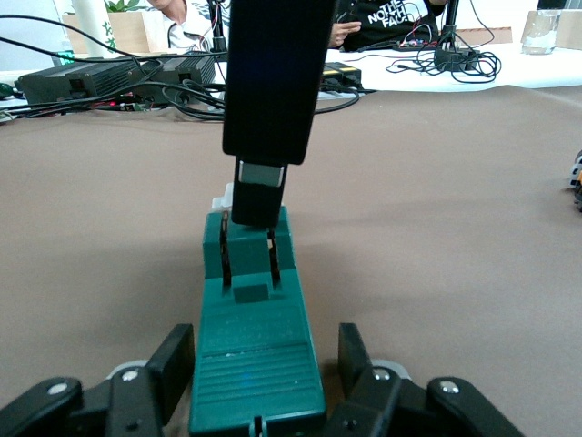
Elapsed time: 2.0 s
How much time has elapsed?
The elapsed time is 2.0 s.
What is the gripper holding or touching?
Possibly the green plastic device between its fingers
Need depth of the green load switch near (256, 356) from the camera.
12.6 cm
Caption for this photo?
Green device between robot gripper fingers
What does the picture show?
A green plastic device with a black upright part sits between dark gripper fingers over a brown surface, with cables, electronics and people in the background.
